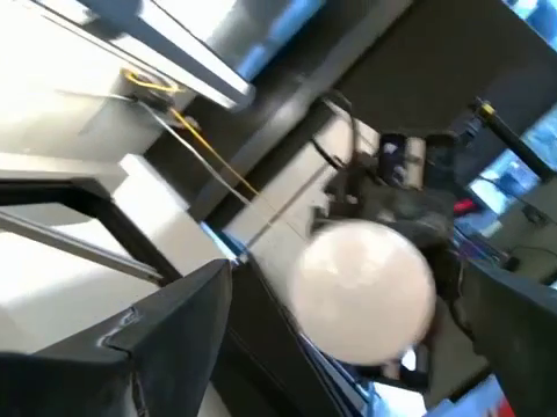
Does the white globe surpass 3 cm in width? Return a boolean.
True
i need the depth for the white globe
Approximately 13.8 cm
